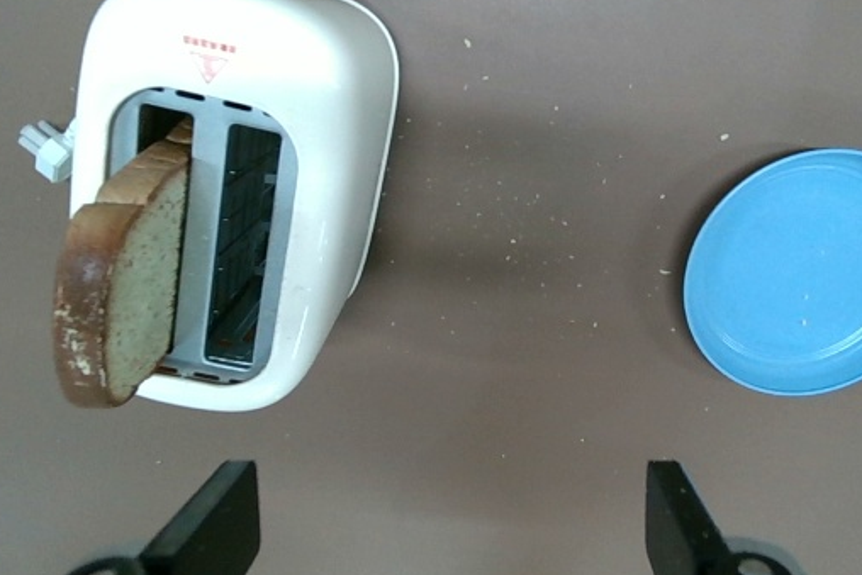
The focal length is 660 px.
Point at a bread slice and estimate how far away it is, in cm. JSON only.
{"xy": [114, 302], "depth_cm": 26.4}
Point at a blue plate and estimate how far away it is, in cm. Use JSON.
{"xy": [817, 268], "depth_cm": 50.6}
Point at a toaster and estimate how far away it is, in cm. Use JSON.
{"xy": [280, 70], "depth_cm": 29.8}
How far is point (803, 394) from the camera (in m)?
0.522
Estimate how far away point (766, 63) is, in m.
0.464
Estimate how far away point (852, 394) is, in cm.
54.9
